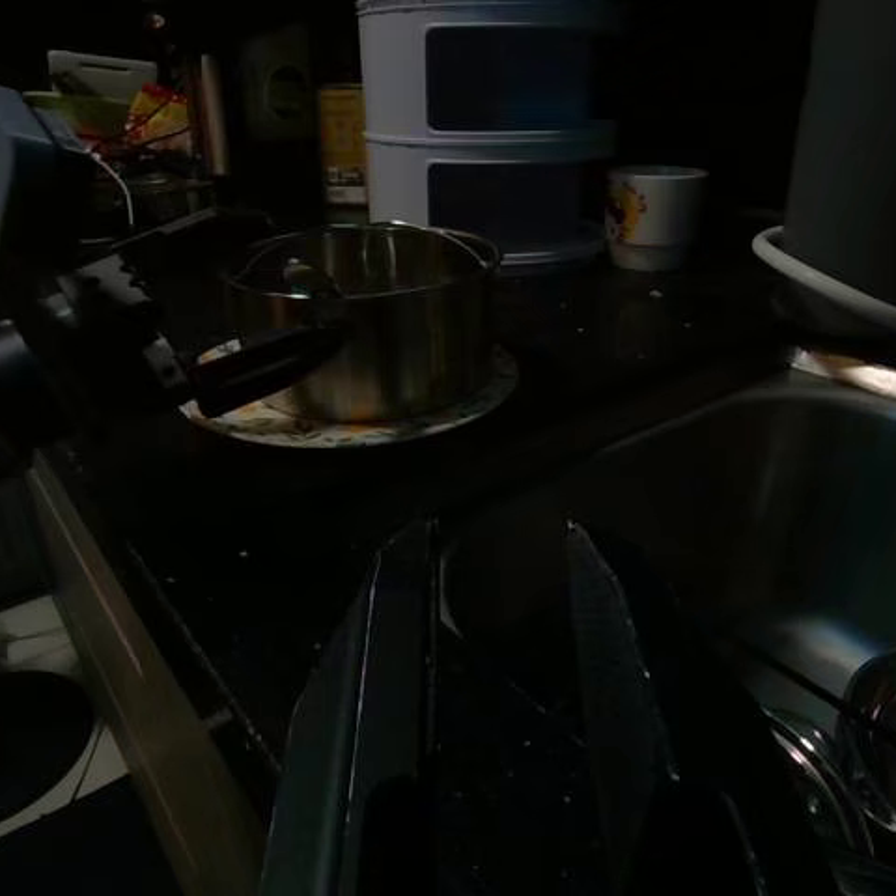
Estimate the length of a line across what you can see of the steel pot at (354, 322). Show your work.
Actual size ≈ 13.3 cm
Opposite edges: (234, 322), (490, 322)
Size in pixels = 490 - 234 = 256 px
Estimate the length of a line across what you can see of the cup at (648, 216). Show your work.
Actual size ≈ 7.8 cm
Opposite edges: (605, 213), (694, 221)
Size in pixels = √((694 - 605)² + (221 - 213)²) = 89 px
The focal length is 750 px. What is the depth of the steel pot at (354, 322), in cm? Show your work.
Distance = focal length · actual size / size in pixels = 750 · 13.3 / 256 = 39.0 cm
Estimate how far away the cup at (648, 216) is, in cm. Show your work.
Distance = focal length · actual size / size in pixels = 750 · 7.8 / 89 = 65.7 cm
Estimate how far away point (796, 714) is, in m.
0.454
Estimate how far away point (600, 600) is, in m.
0.093
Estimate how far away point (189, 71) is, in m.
0.911
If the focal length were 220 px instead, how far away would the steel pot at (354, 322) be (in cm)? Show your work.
Distance = focal length · actual size / size in pixels = 220 · 13.3 / 256 = 11.4 cm
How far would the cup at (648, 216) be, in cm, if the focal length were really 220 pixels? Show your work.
Distance = focal length · actual size / size in pixels = 220 · 7.8 / 89 = 19.3 cm
